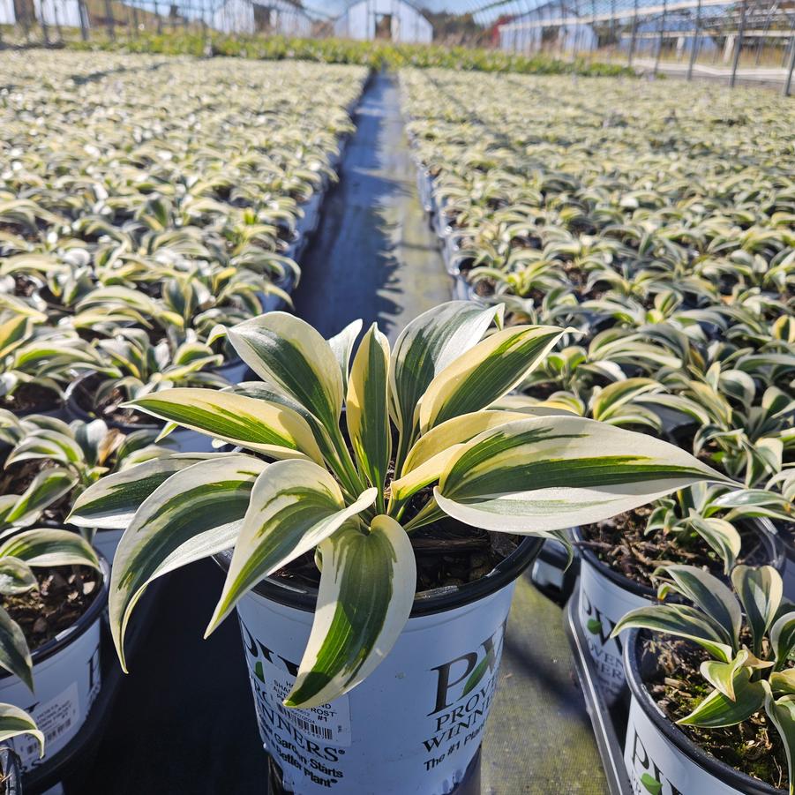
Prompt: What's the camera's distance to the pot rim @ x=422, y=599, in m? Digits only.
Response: 0.47

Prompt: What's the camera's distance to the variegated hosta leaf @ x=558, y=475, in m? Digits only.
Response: 0.45

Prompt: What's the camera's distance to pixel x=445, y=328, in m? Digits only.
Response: 0.56

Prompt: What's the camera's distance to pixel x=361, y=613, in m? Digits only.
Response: 0.43

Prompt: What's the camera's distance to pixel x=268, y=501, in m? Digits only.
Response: 0.43

